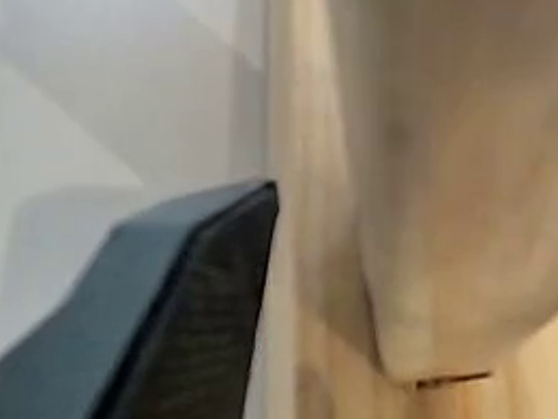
**Question:** Depth of the spot at pixel (136,306) from the viewer? [cm] Round it.
**Answer:** 7 cm from the camera.

**Question:** Which one is closer up, the spot at pixel (89,136) or the spot at pixel (410,370)?
**Answer:** The spot at pixel (410,370) is closest.

**Question:** how far apart the spot at pixel (89,136) and the spot at pixel (410,370)
[cm] Round it.
**Answer:** Best guess: 9 cm.

**Question:** Report the point-to-point distance between the spot at pixel (136,99) and the spot at pixel (202,61). [cm] Round it.
**Answer:** About 2 cm, straight-line.

**Question:** Distance from camera to the spot at pixel (136,99): does it exceed 30 cm? (yes/no)
**Answer:** no

**Question:** Which is farther away in this picture, the spot at pixel (520,192) or the spot at pixel (11,97)?
**Answer:** The spot at pixel (11,97) is more distant.

**Question:** Is the spot at pixel (202,61) more than 20 cm from where the picture was taken? (yes/no)
**Answer:** no

**Question:** Distance, the spot at pixel (136,306) to the spot at pixel (11,97)? [cm] Round it.
**Answer:** Best guess: 10 cm.

